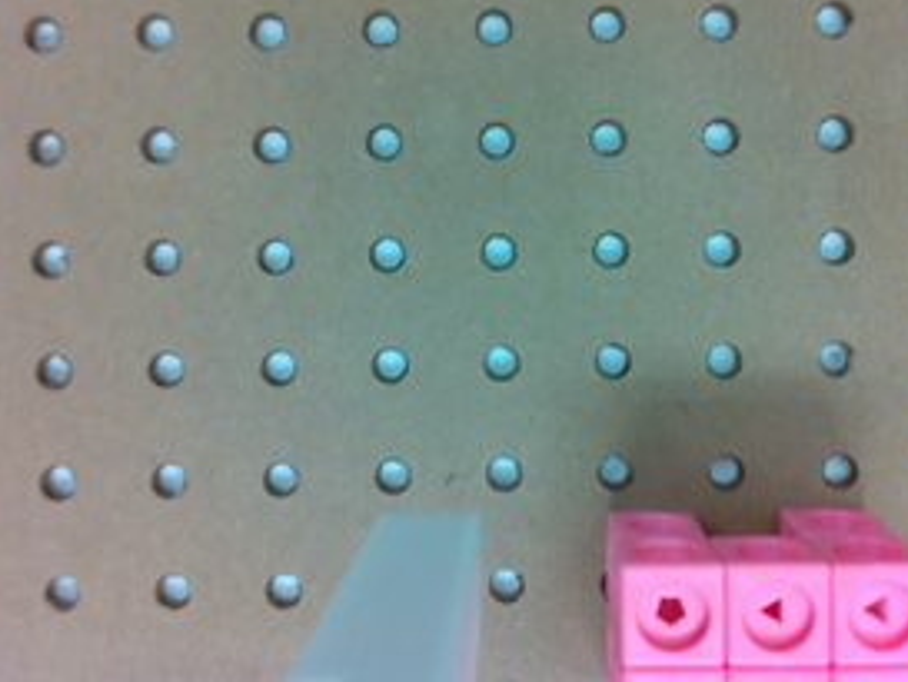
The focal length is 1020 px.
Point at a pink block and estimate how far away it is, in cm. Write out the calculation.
Position in the image: (779, 597)
Endpoints: (730, 602), (829, 602)
Apparent size = 829 - 730 = 99 px
Actual size ~ 1.9 cm
Distance = focal length * actual size / apparent size = 1020 * 1.9 / 99 = 19.6 cm
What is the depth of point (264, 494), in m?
0.23
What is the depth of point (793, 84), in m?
0.23
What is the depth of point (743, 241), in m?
0.23
